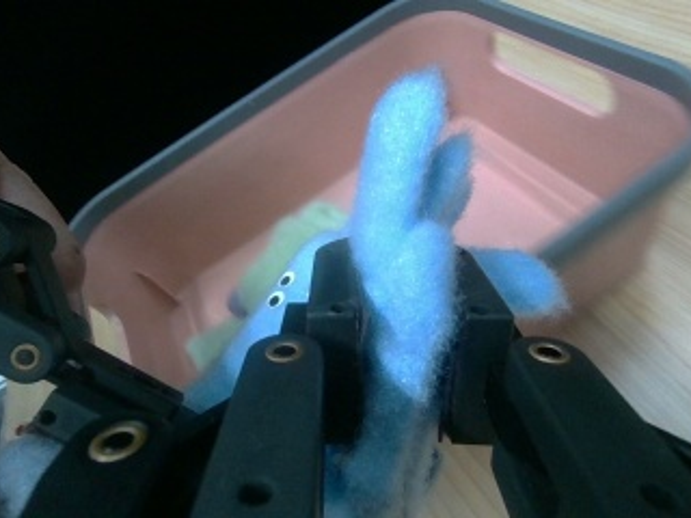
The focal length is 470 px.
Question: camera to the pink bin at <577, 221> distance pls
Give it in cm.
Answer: Close to 16 cm.

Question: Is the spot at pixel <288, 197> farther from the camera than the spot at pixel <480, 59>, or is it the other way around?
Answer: The spot at pixel <288, 197> is more distant.

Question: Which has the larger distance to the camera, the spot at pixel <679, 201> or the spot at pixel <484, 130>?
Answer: Looks like the spot at pixel <484, 130>.

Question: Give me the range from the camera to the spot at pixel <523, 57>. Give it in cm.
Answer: Looks like 27 cm.

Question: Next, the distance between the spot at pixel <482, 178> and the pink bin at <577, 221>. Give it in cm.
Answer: About 14 cm, straight-line.

